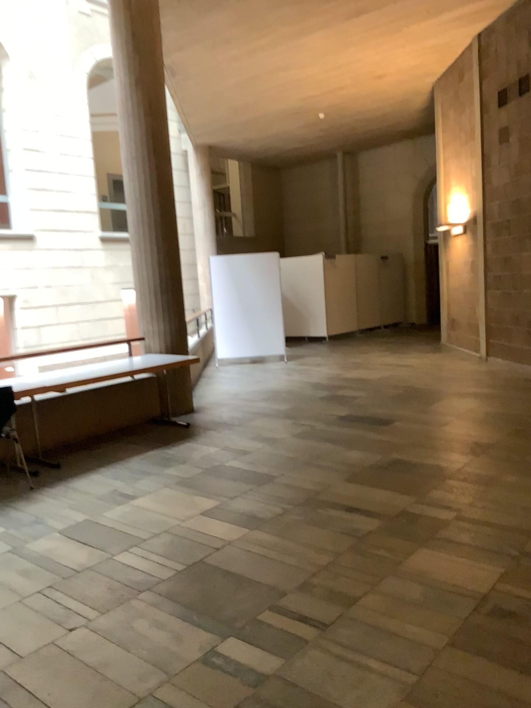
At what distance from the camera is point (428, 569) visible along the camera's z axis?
2.86 meters

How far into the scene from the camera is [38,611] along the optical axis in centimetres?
274

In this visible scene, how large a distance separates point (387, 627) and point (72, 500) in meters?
2.52

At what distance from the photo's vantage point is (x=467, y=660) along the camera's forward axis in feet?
7.22

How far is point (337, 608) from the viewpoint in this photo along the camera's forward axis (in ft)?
8.50

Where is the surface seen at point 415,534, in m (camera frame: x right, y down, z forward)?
(0.82, 1.01, 3.28)

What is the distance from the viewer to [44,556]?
331 cm

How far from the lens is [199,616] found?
2602mm

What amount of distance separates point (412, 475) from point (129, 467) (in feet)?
7.33

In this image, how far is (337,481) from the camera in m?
4.21

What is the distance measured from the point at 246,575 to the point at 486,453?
2.41 m

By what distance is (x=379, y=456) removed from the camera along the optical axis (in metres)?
4.68

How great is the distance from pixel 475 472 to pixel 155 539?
88.5 inches

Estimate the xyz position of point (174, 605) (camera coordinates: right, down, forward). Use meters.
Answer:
(-0.42, 1.16, 2.70)

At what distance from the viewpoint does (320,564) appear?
300 centimetres

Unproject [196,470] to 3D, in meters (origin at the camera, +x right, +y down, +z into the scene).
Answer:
(-0.55, 0.93, 4.68)
